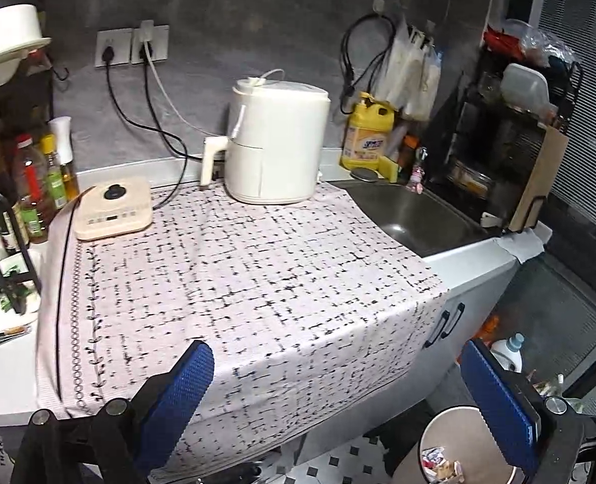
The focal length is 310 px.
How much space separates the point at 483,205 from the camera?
2.501 ft

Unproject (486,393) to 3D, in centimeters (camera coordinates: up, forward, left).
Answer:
(-5.1, 8.1, -6.2)

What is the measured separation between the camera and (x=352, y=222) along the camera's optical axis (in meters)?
0.67

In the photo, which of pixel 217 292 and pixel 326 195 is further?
pixel 326 195

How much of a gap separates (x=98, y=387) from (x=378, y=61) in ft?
3.31

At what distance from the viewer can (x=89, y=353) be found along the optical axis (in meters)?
0.32

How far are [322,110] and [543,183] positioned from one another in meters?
0.62

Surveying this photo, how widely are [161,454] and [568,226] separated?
106.4 centimetres

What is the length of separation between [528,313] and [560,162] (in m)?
0.54

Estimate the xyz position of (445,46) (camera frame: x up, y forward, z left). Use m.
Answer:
(0.680, 0.821, -0.476)

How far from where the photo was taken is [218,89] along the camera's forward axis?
2.286 feet

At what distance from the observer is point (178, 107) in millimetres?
677

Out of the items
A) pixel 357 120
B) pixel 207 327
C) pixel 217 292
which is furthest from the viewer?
pixel 357 120

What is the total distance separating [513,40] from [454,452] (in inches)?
45.17

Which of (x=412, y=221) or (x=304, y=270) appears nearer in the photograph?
(x=304, y=270)

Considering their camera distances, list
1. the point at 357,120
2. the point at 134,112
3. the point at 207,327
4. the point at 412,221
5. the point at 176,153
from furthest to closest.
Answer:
1. the point at 412,221
2. the point at 357,120
3. the point at 176,153
4. the point at 134,112
5. the point at 207,327

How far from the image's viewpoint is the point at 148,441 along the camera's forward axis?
0.07m

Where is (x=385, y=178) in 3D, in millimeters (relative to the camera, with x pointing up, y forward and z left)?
(199, 928, -269)

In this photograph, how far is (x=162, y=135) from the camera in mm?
697

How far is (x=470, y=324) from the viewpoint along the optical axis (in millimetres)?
806

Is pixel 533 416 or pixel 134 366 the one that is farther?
pixel 134 366

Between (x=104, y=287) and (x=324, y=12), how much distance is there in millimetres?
813

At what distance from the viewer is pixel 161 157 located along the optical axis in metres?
0.73
